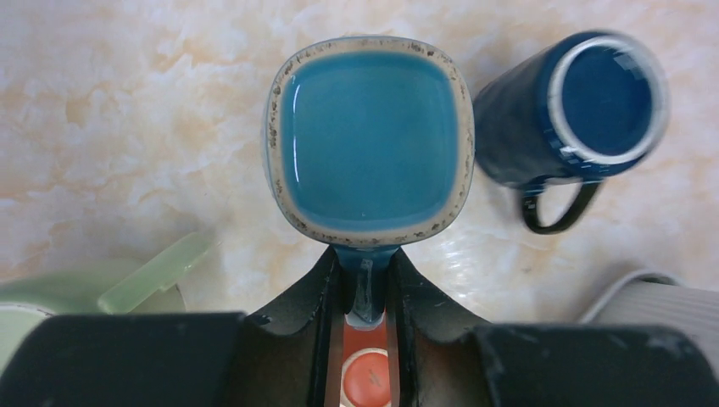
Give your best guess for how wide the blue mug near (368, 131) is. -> 5 cm.
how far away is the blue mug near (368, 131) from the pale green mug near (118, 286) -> 16 cm.
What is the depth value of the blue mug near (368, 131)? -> 10 cm.
